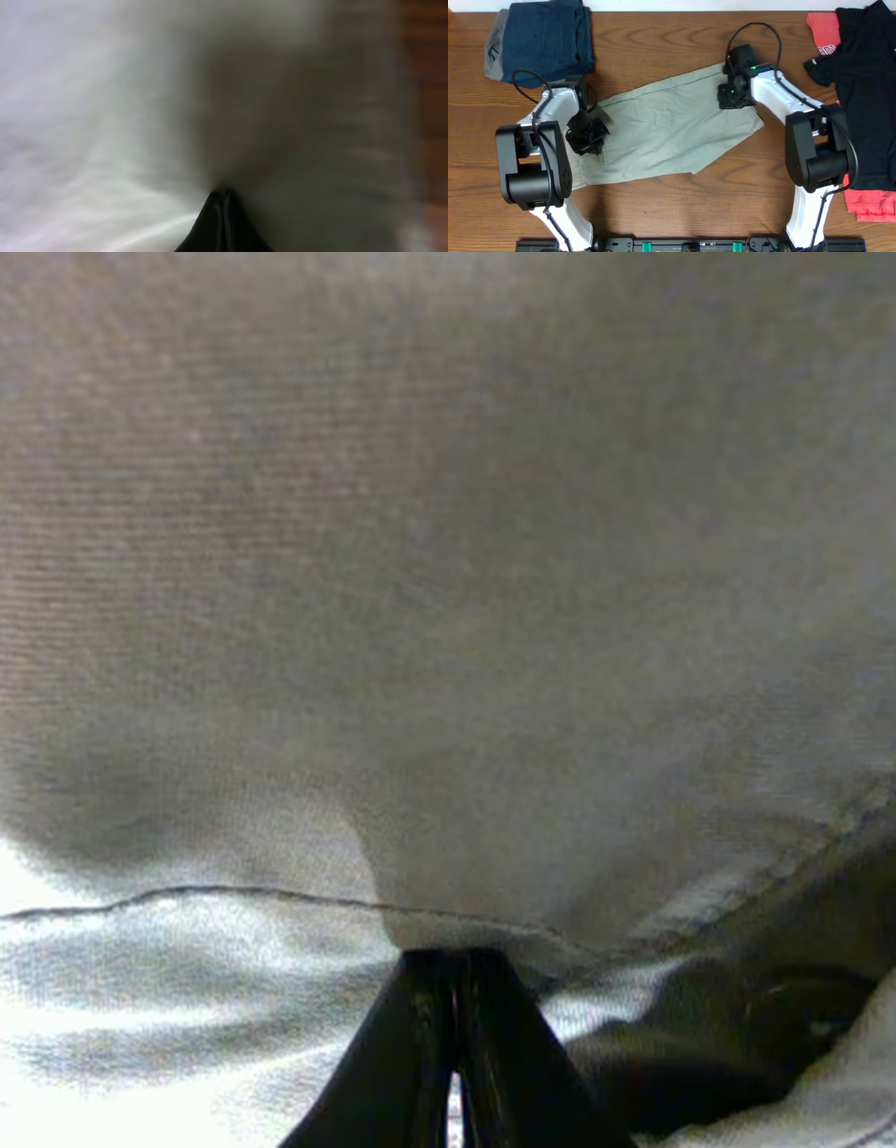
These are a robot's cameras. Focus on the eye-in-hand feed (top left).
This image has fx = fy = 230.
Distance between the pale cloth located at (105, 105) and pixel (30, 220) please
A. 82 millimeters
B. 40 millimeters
A
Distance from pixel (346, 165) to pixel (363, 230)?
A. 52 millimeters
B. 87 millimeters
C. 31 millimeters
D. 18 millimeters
C
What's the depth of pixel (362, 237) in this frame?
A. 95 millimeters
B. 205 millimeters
A
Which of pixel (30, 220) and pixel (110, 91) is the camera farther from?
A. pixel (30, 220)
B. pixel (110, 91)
A
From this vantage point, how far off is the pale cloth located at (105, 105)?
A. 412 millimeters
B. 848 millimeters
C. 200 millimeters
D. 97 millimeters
D
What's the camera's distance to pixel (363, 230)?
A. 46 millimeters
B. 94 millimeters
B
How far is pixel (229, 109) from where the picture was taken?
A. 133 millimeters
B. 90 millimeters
B
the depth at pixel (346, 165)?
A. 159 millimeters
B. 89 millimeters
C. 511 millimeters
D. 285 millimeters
B
